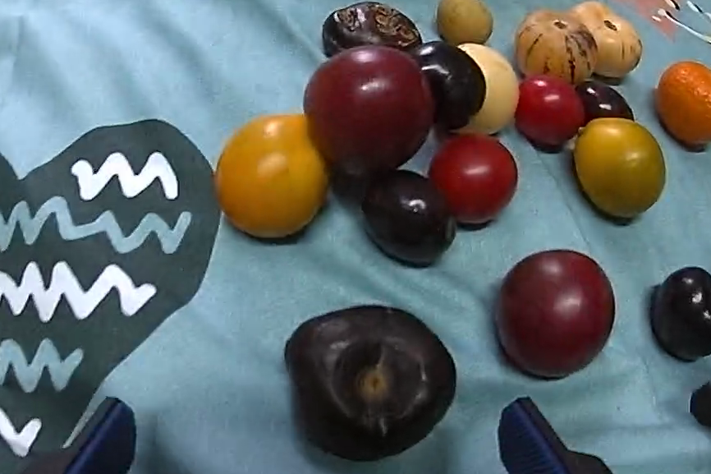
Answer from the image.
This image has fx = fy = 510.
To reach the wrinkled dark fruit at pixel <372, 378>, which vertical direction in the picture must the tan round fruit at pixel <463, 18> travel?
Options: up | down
down
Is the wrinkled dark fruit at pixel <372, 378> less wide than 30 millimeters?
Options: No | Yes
No
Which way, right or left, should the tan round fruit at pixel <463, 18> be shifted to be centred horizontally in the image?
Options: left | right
left
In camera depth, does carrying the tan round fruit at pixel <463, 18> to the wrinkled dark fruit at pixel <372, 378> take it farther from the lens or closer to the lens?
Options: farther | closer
closer
